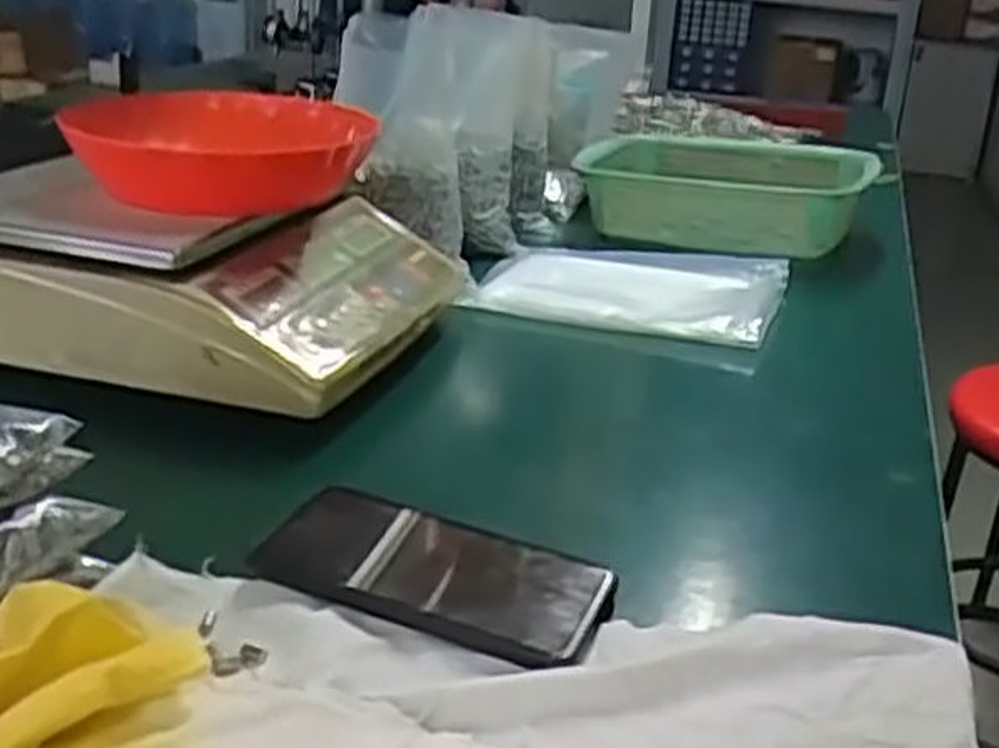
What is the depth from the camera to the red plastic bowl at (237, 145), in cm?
80.4
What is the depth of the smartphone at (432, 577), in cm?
52.6
